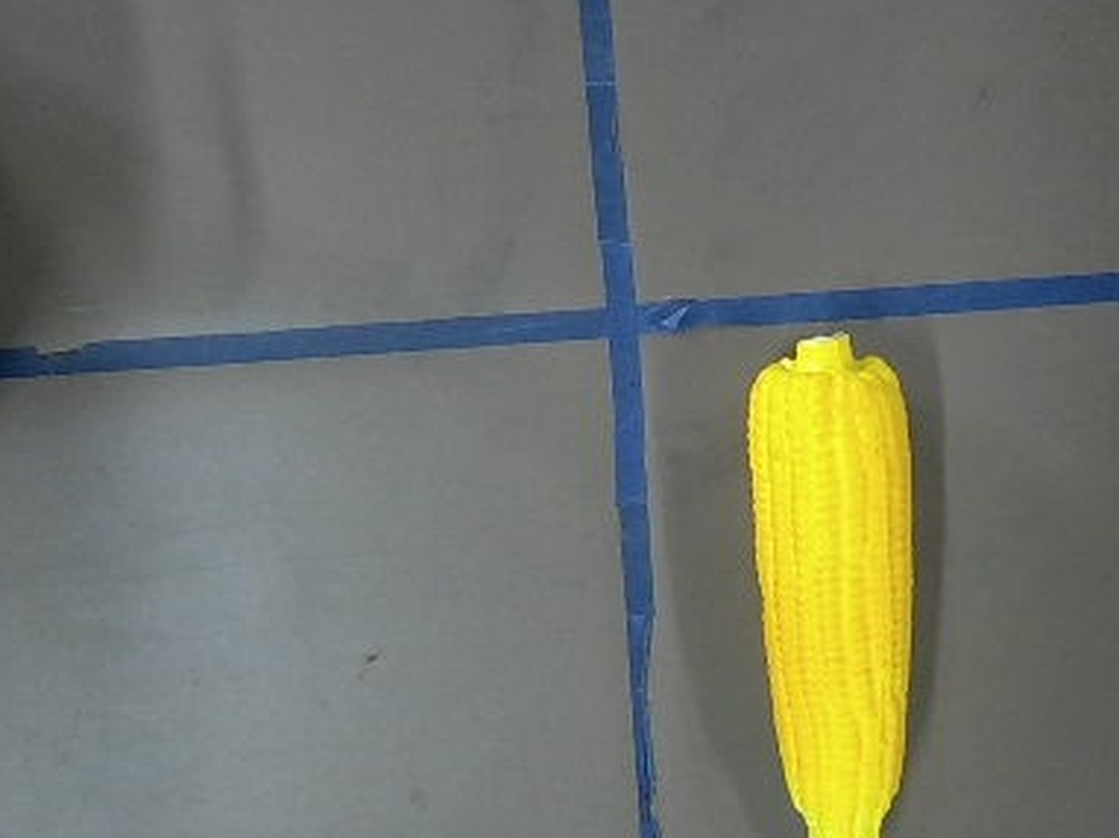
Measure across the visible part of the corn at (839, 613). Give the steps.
Actual span ≈ 4.8 cm
Edges: (763, 615), (910, 612)
Span in pixels = √((910 − 763)² + (615 − 612)²) = 147 px
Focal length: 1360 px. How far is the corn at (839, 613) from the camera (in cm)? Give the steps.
Depth = focal length × actual span ÷ span in pixels = 1360 × 4.8 ÷ 147 = 44.4 cm
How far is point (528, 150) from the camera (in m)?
0.444
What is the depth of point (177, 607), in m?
0.466
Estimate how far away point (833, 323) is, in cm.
46.1
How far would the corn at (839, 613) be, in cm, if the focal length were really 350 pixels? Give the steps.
Depth = focal length × actual span ÷ span in pixels = 350 × 4.8 ÷ 147 = 11.4 cm
